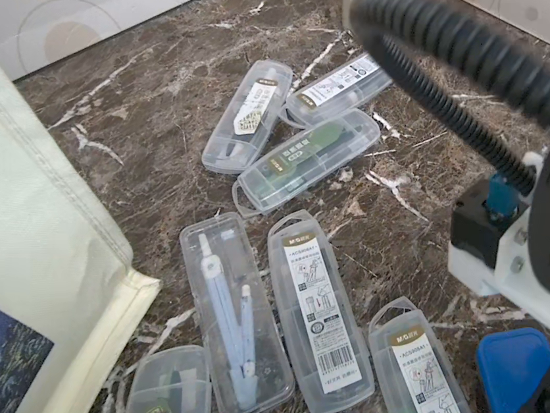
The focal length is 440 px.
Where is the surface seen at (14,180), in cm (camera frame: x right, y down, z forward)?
(-10.4, -1.1, 22.7)

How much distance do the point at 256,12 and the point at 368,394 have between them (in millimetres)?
433

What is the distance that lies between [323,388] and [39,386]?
143 millimetres

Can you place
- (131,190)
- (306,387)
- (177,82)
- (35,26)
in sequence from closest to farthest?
(306,387)
(131,190)
(177,82)
(35,26)

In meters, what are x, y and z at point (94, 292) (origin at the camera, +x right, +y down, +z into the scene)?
(-0.096, 0.045, 0.295)

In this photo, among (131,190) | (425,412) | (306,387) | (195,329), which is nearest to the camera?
(425,412)

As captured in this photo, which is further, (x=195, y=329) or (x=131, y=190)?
(x=131, y=190)

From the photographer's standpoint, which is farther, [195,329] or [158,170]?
[158,170]

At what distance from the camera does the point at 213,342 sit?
0.309 meters

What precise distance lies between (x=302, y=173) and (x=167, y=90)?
7.25 inches

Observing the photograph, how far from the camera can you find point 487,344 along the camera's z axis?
0.267 metres

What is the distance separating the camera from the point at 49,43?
1.808 ft

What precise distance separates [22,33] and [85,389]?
0.377 meters

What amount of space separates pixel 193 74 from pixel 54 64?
14.1 cm

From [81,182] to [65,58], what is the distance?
0.340 meters

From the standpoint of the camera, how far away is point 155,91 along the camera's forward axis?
48.0 cm

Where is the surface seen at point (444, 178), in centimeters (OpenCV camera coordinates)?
(14.9, -2.3, 36.7)

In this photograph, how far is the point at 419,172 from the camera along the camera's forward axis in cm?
37.5

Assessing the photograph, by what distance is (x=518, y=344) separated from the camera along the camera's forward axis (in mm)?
263

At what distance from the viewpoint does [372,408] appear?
0.278 m

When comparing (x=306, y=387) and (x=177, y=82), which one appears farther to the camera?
(x=177, y=82)

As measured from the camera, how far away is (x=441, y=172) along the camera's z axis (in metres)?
0.371

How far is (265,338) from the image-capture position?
0.999 ft
